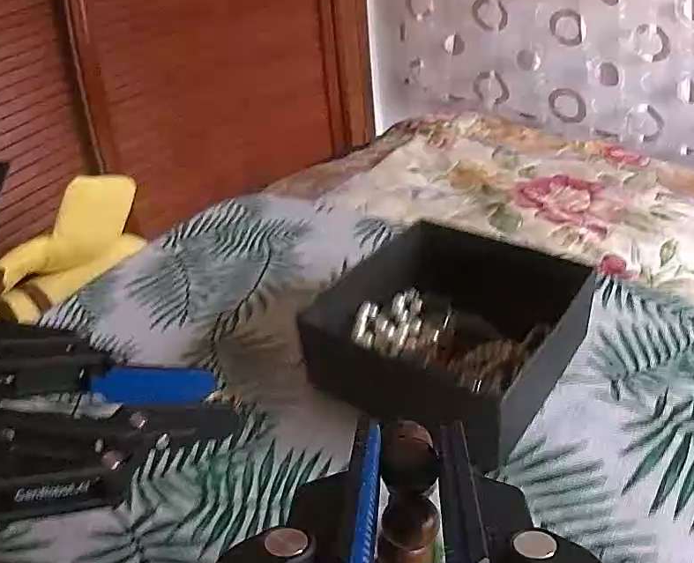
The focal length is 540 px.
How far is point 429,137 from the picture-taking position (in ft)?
4.561

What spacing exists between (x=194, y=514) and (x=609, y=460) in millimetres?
217

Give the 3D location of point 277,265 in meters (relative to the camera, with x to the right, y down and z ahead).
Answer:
(-0.059, -0.013, 0.455)

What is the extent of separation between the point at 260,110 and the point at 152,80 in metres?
0.322

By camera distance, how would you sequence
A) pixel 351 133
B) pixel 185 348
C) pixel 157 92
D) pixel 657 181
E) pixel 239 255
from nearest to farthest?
1. pixel 185 348
2. pixel 239 255
3. pixel 157 92
4. pixel 657 181
5. pixel 351 133

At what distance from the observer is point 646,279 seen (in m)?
0.827

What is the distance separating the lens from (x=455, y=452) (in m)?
0.104

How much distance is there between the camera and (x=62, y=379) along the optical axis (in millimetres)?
217

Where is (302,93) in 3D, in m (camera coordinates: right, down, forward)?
(-0.124, -0.486, 1.350)

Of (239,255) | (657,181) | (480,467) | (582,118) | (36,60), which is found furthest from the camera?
(582,118)

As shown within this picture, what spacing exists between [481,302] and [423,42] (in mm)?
2133

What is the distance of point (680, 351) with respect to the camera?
300mm

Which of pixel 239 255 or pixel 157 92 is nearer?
pixel 239 255

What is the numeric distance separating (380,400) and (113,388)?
136 millimetres

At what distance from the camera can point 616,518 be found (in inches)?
8.49

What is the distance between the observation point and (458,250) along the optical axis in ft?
1.155

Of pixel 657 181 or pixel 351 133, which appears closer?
pixel 657 181

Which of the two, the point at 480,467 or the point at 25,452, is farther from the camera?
the point at 480,467

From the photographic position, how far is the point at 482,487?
0.309ft

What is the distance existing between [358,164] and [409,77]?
124.4cm

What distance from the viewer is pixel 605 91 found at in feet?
6.011

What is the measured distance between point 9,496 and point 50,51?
93.1 centimetres

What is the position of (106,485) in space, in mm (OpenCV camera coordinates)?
(-82, 66, 159)
